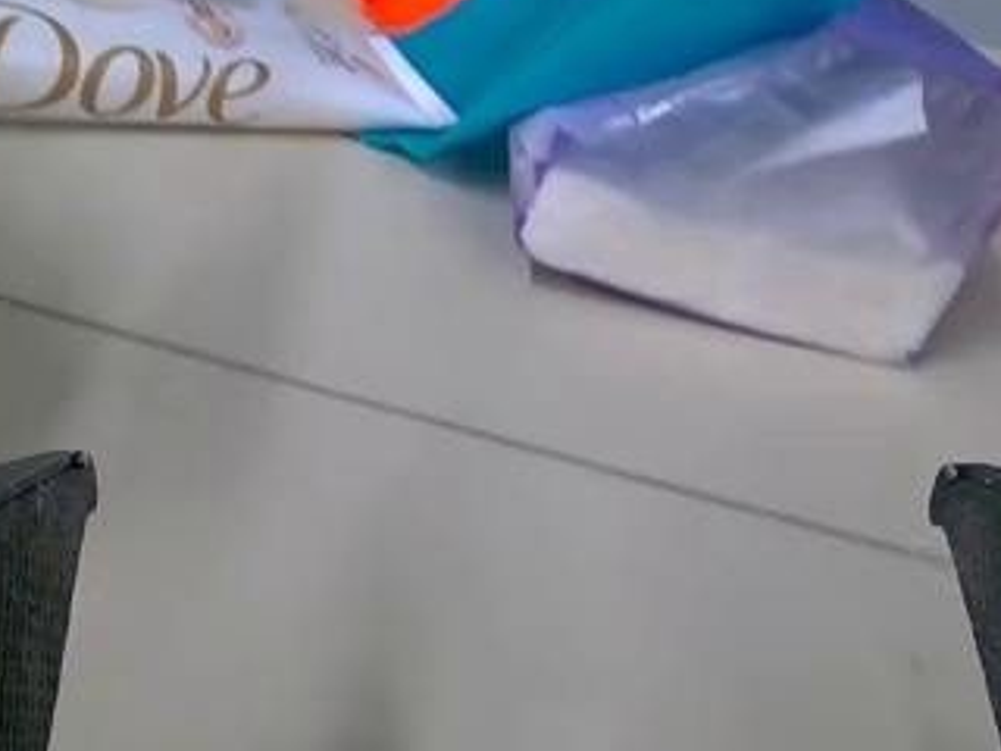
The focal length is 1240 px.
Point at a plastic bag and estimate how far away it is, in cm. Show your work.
Position in the image: (783, 189)
Edges: (717, 324), (807, 34)
Apparent size = sqrt((807 - 717)**2 + (324 - 34)**2) = 304 px
Actual size ~ 6.3 cm
Depth = focal length * actual size / apparent size = 1240 * 6.3 / 304 = 25.7 cm
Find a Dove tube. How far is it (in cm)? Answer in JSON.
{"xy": [114, 64], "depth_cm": 30.0}
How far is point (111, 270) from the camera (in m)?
0.250
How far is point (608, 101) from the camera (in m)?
0.262
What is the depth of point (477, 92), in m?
0.303
